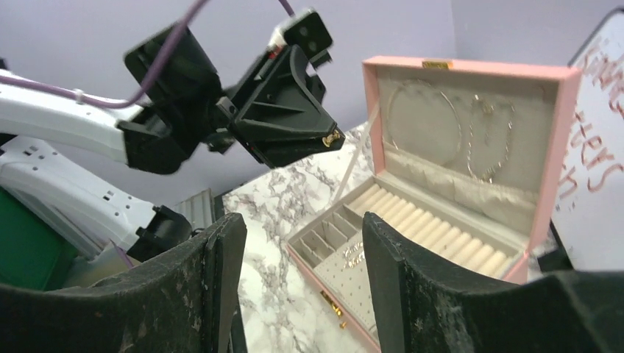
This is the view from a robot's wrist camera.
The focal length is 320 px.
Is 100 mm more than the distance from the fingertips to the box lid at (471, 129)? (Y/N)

N

